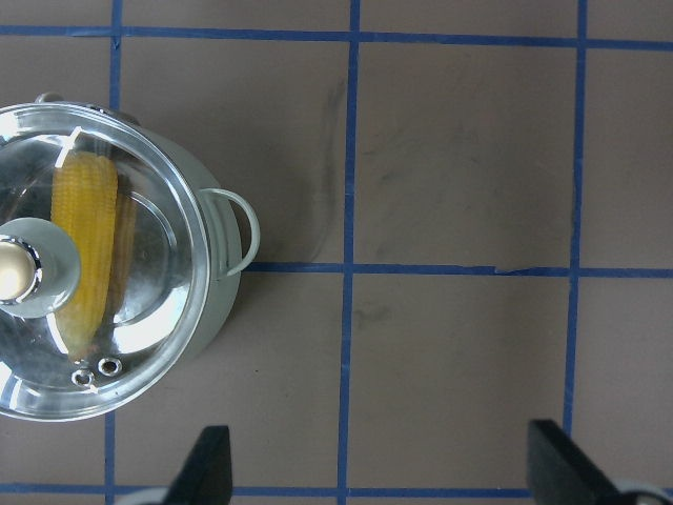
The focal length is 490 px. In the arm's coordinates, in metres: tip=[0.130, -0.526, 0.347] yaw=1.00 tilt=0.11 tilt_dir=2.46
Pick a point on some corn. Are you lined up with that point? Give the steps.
Corn: at (85, 183)
Where the gripper would land: (348, 314)
Gap right in the image ≈ -0.218 m
Gap up in the image ≈ 0.124 m
Image right, in the arm's axes = (cos(yaw), sin(yaw)) = (cos(1.00), sin(1.00)) = (0.540, 0.841)
Image up, in the arm's axes = (-sin(yaw), cos(yaw)) = (-0.841, 0.540)
Move = gap right × image right + gap up × image up = -0.218 × (0.540, 0.841) + 0.124 × (-0.841, 0.540) = (-0.222, -0.116) m
Target = tip + move = (0.130, -0.526) + (-0.222, -0.116) = (-0.092, -0.642) m
Distance to move = √((-0.222)² + (-0.116)²) = 0.250 m
Lined up (within 0.02 m)? 0.250 ≥ 0.02, so no
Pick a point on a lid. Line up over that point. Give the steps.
Lid: at (106, 267)
Where the gripper would land: (348, 314)
Gap right in the image ≈ -0.202 m
Gap up in the image ≈ 0.053 m
Image right, in the arm's axes = (cos(yaw), sin(yaw)) = (cos(1.00), sin(1.00)) = (0.540, 0.841)
Image up, in the arm's axes = (-sin(yaw), cos(yaw)) = (-0.841, 0.540)
Move = gap right × image right + gap up × image up = -0.202 × (0.540, 0.841) + 0.053 × (-0.841, 0.540) = (-0.154, -0.141) m
Target = tip + move = (0.130, -0.526) + (-0.154, -0.141) = (-0.024, -0.667) m
Distance to move = √((-0.154)² + (-0.141)²) = 0.209 m
Already lined up (within 0.02 m)? 0.209 ≥ 0.02, so no
